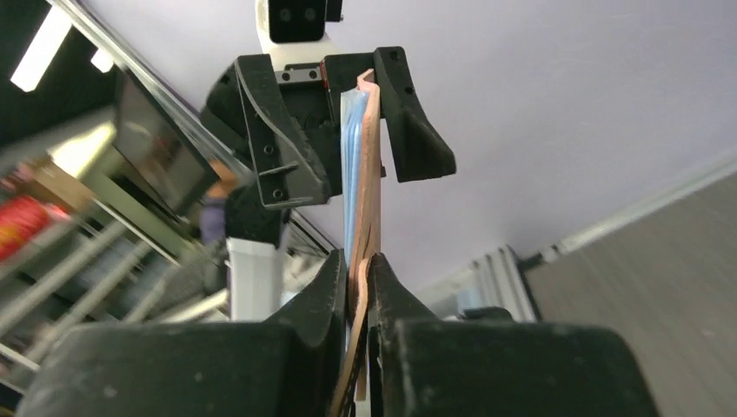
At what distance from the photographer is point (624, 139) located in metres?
0.64

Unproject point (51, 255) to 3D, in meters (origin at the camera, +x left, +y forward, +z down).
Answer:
(2.814, 3.351, 0.385)

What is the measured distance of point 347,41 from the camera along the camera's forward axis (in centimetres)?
59.8

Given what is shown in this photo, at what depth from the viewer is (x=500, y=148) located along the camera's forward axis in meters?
0.67

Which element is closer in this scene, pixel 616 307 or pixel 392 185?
pixel 616 307

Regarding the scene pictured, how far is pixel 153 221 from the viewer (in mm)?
3940

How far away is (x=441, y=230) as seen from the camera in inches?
30.61

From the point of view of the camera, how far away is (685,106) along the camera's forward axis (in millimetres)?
597

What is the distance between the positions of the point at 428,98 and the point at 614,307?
0.42 metres

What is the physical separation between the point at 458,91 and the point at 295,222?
15.86 inches

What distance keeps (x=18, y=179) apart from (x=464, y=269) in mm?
4054

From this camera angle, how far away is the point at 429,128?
0.23 meters

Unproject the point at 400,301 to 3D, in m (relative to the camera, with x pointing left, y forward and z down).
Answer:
(-0.009, 0.092, 0.022)

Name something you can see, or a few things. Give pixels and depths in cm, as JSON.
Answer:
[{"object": "pink leather", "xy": [373, 174], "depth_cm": 10.7}]

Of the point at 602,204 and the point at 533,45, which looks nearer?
the point at 533,45

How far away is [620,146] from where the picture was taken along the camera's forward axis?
25.30 inches

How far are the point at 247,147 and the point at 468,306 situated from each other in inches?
21.03

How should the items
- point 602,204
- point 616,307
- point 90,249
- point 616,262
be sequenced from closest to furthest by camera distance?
point 616,307 → point 616,262 → point 602,204 → point 90,249
